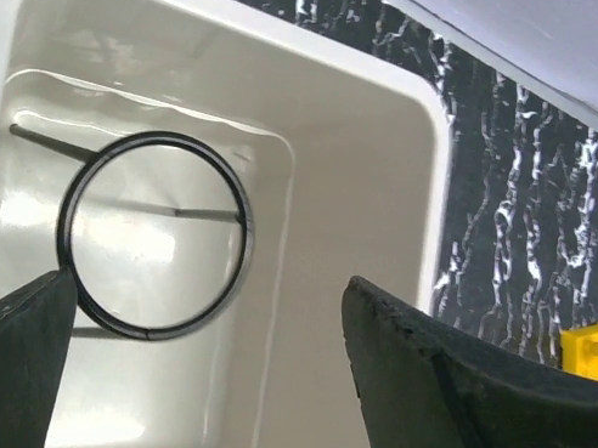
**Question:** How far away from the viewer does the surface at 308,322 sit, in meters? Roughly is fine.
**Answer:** 0.31 m

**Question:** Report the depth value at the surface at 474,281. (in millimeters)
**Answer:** 525 mm

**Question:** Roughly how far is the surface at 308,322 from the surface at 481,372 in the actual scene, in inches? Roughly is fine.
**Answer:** 9 in

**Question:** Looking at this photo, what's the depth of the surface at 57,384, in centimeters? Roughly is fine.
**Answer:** 13 cm

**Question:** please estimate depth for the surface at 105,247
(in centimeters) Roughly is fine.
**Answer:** 31 cm

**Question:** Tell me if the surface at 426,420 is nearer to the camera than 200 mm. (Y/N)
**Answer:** Y

